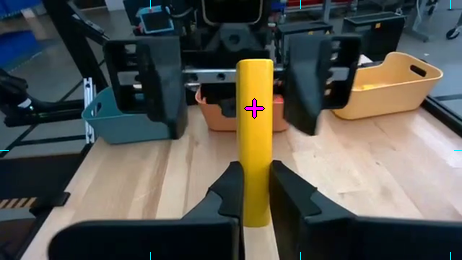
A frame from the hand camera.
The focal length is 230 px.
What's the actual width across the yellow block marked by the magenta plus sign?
A grasp on the yellow block marked by the magenta plus sign requires a jaw opening of about 0.014 metres.
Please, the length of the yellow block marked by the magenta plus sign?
Based on the photo, the length of the yellow block marked by the magenta plus sign is estimated at 0.073 metres.
